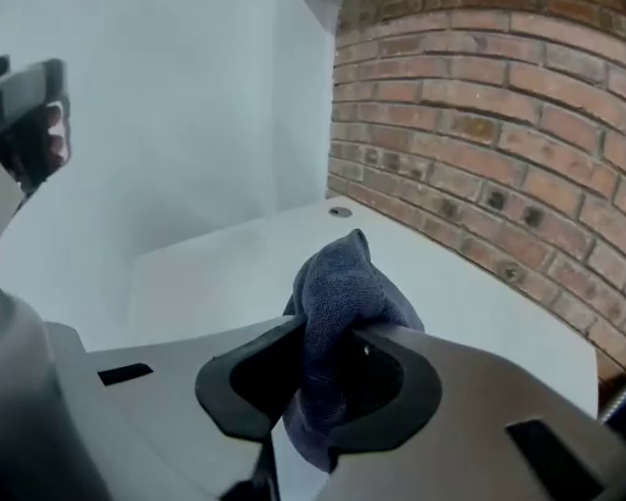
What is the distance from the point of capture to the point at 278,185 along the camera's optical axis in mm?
564

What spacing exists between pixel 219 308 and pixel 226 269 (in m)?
0.084

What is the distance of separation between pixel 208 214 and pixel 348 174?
451 mm

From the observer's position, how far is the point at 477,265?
325 mm

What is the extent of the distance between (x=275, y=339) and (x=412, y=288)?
28.4 cm

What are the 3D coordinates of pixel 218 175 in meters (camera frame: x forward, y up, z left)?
(0.457, 0.204, 0.269)

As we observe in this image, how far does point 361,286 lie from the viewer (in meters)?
0.096

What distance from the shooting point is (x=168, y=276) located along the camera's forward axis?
11.65 inches

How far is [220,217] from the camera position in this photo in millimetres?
524

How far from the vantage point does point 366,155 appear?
462 mm

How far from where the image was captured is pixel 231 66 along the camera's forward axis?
0.318 metres

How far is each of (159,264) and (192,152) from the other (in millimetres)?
292

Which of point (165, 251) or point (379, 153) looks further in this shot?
point (379, 153)

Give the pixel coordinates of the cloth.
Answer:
[345, 281]

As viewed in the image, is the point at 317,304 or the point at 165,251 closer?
the point at 317,304

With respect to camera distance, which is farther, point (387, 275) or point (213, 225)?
point (213, 225)

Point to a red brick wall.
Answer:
[509, 100]

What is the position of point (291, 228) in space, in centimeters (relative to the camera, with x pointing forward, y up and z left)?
(43.6, 5.3, 5.3)

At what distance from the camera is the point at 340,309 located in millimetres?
92
